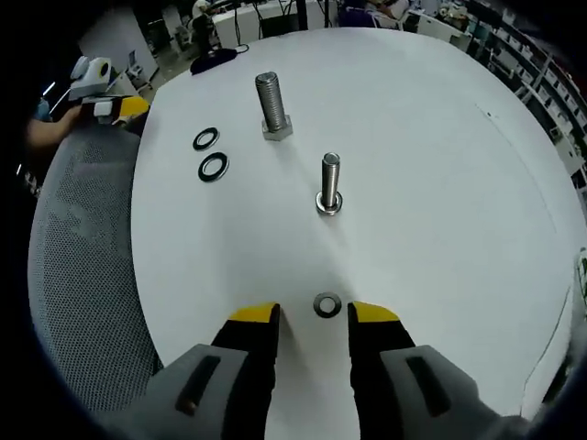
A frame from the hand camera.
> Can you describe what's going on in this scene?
A gripper with yellow-tipped fingers is reaching over a white table that holds two bolts standing on their heads and a few small rings. A grey mesh surface, like a chair back, is beside the table on the left. Shelves and other equipment are visible in the background of the room.
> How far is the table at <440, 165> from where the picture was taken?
16.1 centimeters or so.
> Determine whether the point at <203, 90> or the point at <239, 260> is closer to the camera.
Pretty sure it's the point at <239, 260>.
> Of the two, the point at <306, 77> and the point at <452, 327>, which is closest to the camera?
the point at <452, 327>
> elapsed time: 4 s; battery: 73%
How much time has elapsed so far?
4 seconds have elapsed.
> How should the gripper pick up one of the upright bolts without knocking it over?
Line the fingers up on either side of the shaft, close them gently, and lift straight up.
